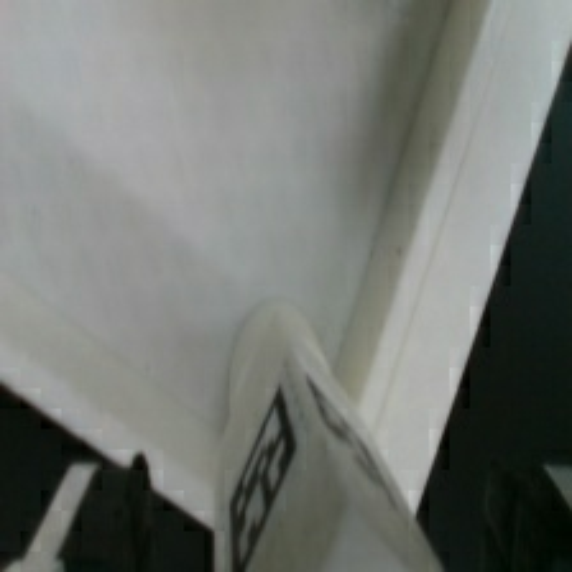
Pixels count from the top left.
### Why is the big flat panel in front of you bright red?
It isn't red; the panel is a whitish, pale grey colour.

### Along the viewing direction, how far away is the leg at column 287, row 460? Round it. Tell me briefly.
Depth: 3 inches.

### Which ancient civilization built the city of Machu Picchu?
The Inca built Machu Picchu, in what is now Peru.

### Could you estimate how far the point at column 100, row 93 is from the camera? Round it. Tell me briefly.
Around 5 inches.

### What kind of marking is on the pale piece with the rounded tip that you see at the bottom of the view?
It has black, blocky, square-framed markings that look like printed coded tags.

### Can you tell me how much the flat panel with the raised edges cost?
No, I can't tell its price from what I see.

